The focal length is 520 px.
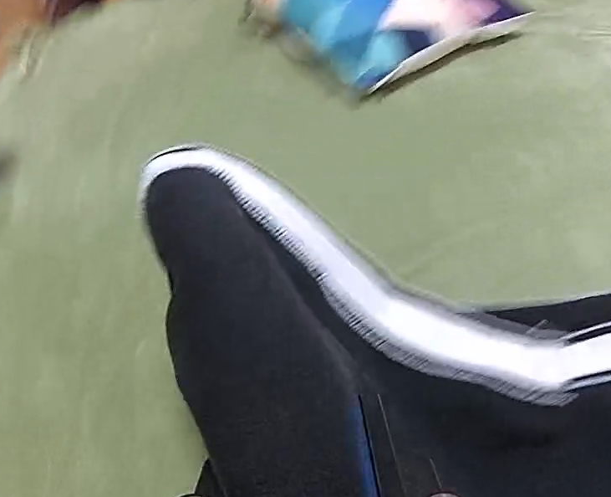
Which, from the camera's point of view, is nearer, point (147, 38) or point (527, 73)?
point (527, 73)

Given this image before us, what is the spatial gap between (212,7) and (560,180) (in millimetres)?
709

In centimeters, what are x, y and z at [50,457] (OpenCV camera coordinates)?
(-19.0, 15.1, 32.4)

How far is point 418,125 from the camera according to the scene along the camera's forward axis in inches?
22.66

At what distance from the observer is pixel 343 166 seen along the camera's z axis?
531mm

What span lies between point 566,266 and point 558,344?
0.100m

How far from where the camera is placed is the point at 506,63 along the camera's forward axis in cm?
68.0

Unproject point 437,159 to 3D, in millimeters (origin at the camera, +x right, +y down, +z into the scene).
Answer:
(139, -95, 527)

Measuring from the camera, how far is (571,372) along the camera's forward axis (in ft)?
1.044

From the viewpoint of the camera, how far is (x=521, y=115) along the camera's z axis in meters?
0.580

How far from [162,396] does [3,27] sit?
95.9 centimetres

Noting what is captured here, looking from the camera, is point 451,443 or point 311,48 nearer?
point 451,443

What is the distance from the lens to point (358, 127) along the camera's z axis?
58.0cm

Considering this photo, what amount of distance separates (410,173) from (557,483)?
1.096 ft

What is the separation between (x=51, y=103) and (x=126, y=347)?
532mm

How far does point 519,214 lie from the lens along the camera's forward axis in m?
0.459

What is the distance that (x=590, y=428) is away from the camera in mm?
289

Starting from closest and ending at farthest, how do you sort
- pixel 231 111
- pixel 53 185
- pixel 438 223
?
pixel 438 223, pixel 53 185, pixel 231 111

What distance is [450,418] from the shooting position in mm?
306

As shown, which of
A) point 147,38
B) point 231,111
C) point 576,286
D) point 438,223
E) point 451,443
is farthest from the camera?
point 147,38

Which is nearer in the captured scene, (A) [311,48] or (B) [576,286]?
(B) [576,286]

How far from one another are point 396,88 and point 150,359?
0.458 m

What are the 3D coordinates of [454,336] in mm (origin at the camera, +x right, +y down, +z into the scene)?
(105, 62, 349)
